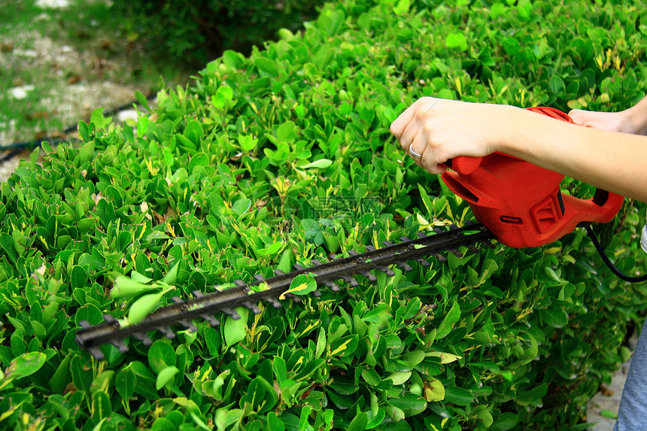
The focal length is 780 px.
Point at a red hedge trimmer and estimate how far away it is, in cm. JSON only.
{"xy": [473, 180], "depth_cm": 107.4}
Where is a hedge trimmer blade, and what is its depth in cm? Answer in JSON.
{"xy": [277, 287], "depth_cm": 104.2}
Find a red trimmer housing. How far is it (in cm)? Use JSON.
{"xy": [524, 196], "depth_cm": 110.3}
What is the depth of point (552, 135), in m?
0.983
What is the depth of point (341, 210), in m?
1.309
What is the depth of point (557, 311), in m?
1.325
